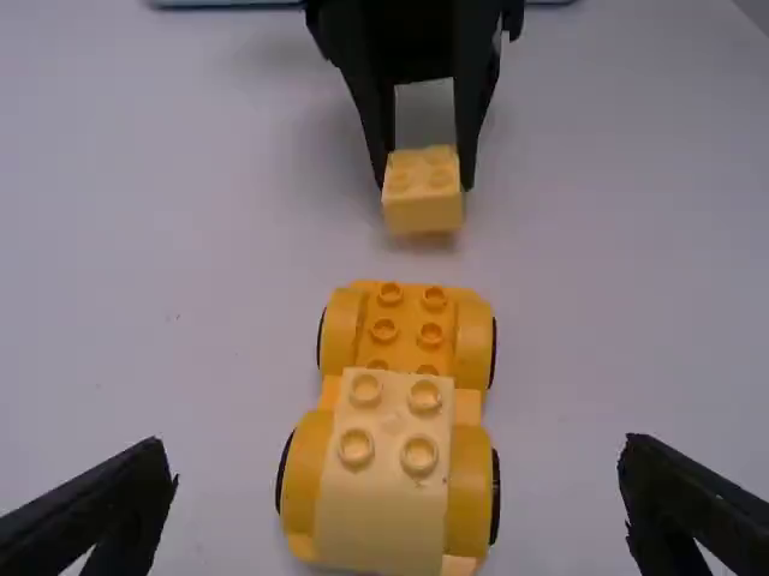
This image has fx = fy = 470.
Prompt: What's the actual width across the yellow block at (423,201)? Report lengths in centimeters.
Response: 3.3 centimeters.

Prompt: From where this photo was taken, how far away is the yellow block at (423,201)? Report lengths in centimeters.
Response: 19.2 centimeters.

